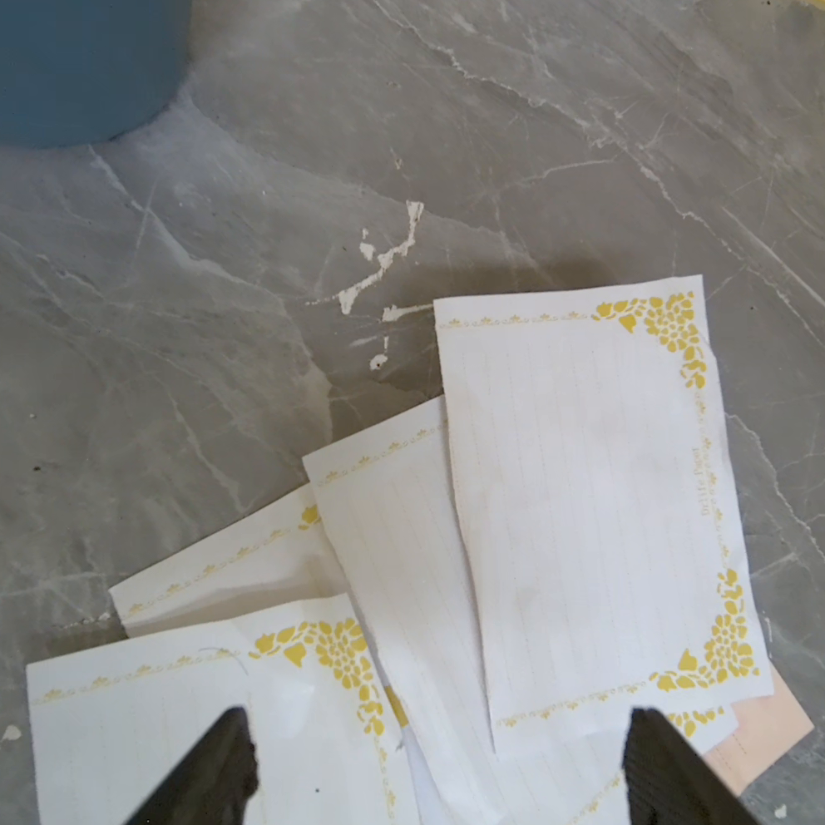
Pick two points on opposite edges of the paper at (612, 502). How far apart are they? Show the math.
Real size ≈ 9.8 cm
Edge pixels: (461, 529), (732, 481)
Size in the image = √((732 - 461)² + (529 - 481)²) = 275 px
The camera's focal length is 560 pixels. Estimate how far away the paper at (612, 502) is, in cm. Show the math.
Distance = focal length × real size / size in the image = 560 × 9.8 / 275 = 20.0 cm
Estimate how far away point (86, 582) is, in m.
0.174
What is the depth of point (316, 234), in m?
0.224
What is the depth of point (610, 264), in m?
0.256
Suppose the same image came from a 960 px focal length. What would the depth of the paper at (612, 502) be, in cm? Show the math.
Distance = focal length × real size / size in the image = 960 × 9.8 / 275 = 34.2 cm
